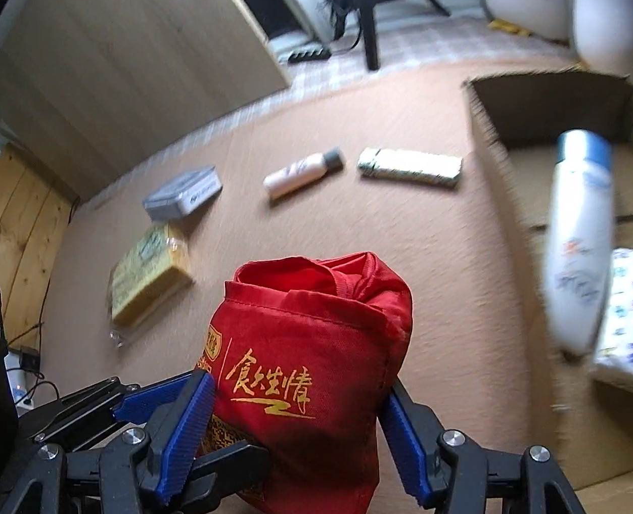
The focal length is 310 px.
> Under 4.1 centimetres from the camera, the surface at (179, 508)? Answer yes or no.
No
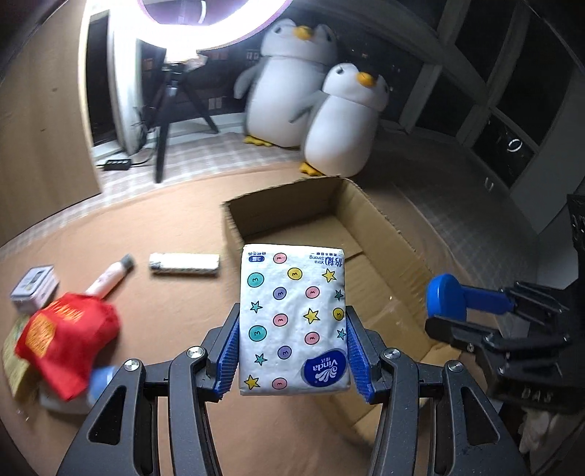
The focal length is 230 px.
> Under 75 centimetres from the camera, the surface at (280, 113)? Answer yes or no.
Yes
